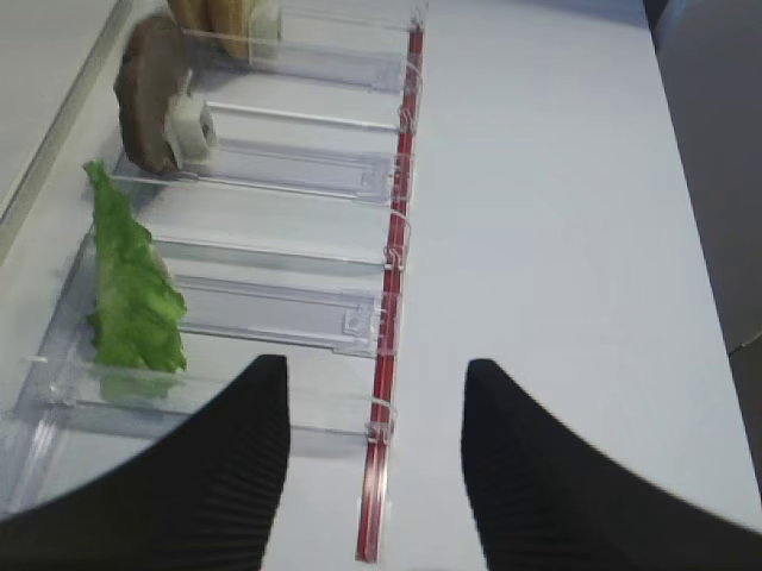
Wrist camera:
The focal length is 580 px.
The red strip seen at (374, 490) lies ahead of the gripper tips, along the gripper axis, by 128 mm.
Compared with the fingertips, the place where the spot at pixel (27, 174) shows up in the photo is higher.
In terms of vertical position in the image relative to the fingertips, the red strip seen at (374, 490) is further down.
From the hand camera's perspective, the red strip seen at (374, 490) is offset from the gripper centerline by 145 mm down.
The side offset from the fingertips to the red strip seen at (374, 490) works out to 4 mm to the left.
